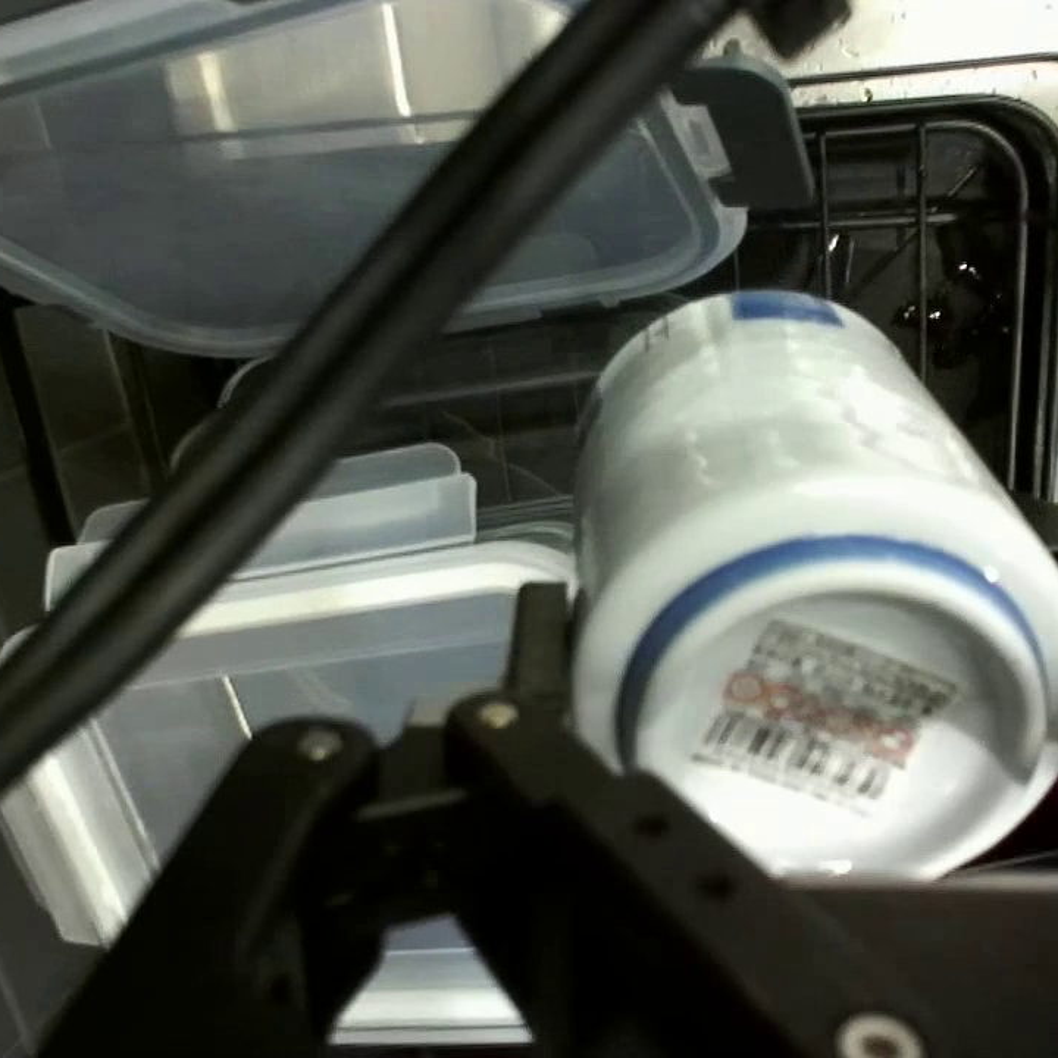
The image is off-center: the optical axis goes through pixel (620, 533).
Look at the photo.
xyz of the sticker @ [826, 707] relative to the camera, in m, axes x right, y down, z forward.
(0.028, 0.023, 0.142)
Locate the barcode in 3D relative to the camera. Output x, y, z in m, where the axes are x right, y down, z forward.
(0.021, 0.029, 0.144)
